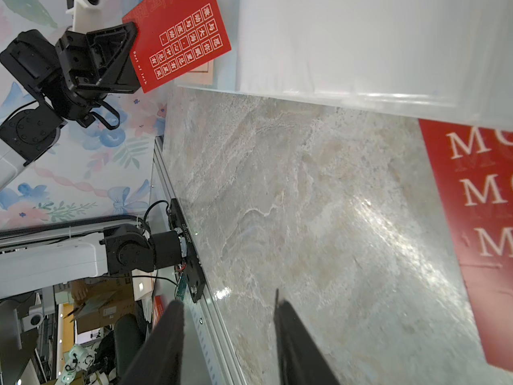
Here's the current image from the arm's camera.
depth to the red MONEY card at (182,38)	29.5 centimeters
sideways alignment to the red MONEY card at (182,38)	left by 5.9 centimeters
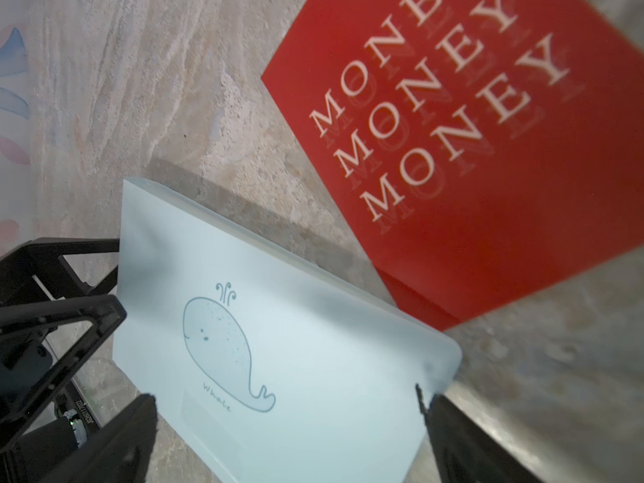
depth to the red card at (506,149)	9.2 centimeters
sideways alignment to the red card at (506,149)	right by 6.9 centimeters
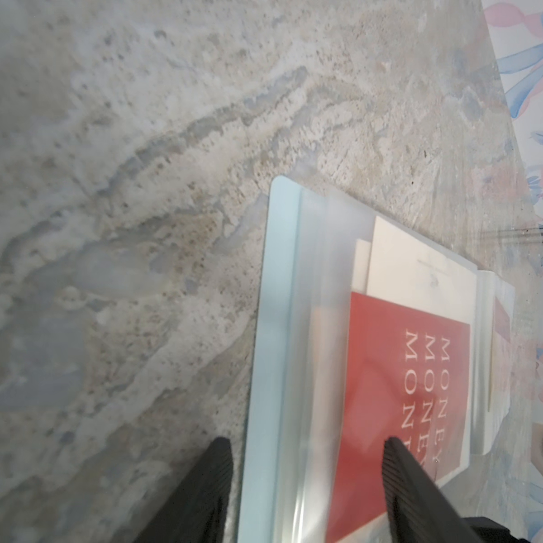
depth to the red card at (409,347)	15.8 centimeters
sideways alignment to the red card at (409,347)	right by 5.3 centimeters
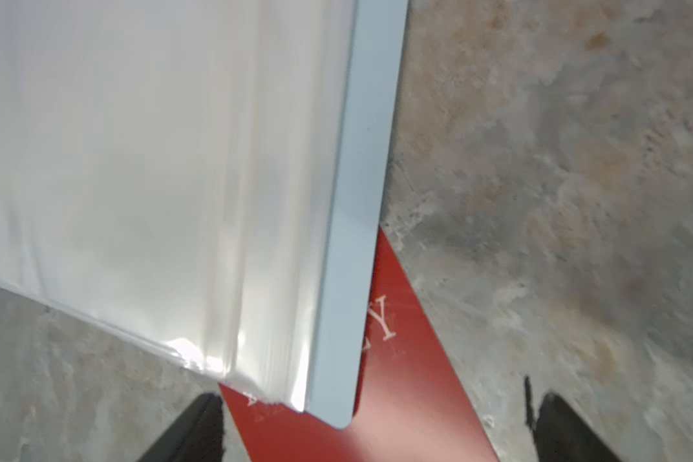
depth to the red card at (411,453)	14.4 centimeters
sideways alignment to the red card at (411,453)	right by 0.7 centimeters
